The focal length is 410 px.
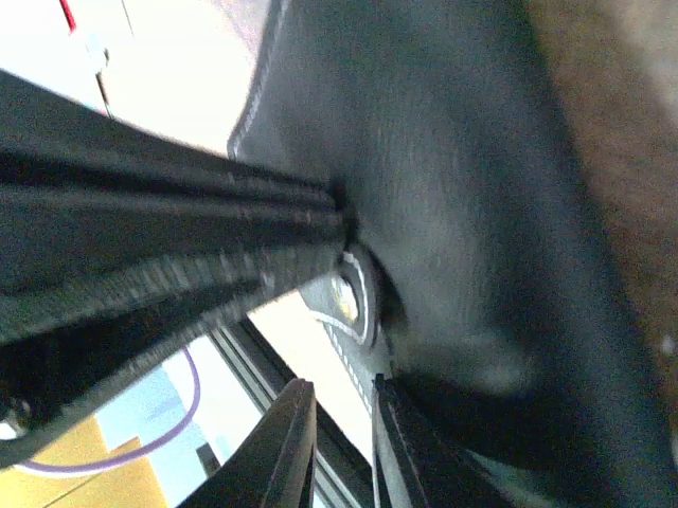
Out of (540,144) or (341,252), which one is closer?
(540,144)

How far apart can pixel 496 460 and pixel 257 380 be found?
8.60 inches

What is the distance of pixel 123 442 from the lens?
3288 mm

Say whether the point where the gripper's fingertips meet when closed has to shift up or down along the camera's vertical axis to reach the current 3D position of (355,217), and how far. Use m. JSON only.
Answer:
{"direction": "up", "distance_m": 0.041}

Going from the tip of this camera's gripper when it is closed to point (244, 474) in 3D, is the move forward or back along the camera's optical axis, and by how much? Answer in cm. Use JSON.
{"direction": "back", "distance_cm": 4.0}

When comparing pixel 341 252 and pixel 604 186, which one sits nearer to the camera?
pixel 604 186

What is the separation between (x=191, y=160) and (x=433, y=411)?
0.203 ft

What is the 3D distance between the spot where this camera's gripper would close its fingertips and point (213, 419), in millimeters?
507

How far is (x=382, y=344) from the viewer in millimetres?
85

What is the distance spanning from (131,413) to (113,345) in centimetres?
398.8

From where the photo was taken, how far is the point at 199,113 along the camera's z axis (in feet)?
0.56

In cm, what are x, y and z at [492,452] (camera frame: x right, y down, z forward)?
(2.6, 3.4, 6.9)

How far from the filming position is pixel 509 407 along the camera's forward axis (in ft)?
0.20

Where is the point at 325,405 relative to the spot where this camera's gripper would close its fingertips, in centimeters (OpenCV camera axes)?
(-0.7, 3.4, 9.0)

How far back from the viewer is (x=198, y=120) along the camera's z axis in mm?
173

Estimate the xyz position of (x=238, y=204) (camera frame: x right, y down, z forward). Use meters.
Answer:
(-0.016, -0.008, 0.068)

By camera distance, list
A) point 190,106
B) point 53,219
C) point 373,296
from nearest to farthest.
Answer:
point 53,219 → point 373,296 → point 190,106

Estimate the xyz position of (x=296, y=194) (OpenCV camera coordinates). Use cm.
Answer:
(-0.7, -1.1, 7.4)

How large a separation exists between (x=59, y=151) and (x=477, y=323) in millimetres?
62

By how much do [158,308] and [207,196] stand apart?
27 mm

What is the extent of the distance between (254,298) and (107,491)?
12.352 feet

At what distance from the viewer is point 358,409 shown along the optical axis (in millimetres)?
157

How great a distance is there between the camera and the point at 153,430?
3.33 meters

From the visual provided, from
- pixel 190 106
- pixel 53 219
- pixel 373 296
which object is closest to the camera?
pixel 53 219

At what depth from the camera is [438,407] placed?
7.6 cm

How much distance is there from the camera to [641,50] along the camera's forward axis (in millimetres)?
49
